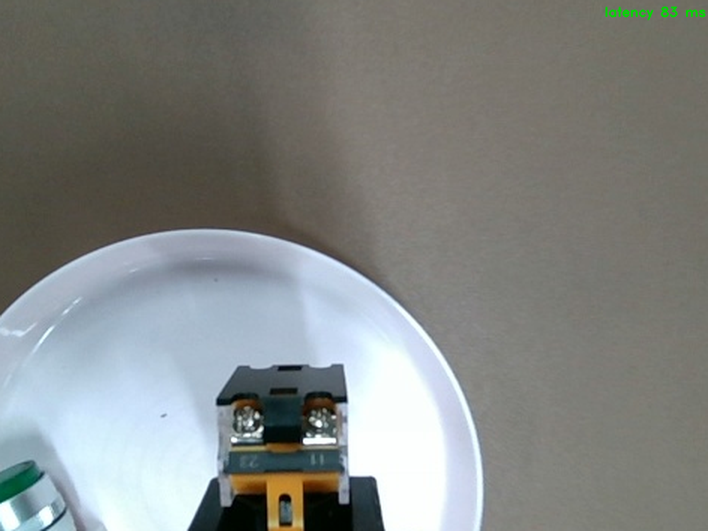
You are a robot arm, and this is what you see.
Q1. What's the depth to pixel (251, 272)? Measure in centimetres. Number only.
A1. 18.8

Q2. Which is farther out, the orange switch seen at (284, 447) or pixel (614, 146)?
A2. pixel (614, 146)

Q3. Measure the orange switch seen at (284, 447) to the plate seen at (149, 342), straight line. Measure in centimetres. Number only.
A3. 9.1

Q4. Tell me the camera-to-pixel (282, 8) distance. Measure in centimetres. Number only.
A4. 19.4

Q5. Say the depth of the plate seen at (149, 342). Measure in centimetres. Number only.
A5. 19.0

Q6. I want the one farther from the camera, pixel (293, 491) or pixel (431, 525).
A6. pixel (431, 525)

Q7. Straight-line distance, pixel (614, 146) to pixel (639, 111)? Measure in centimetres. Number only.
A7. 1.5

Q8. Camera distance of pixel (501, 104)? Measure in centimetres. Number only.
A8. 20.3

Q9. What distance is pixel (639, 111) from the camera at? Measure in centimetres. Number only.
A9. 20.7

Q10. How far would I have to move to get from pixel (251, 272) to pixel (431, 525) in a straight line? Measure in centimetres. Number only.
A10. 11.0

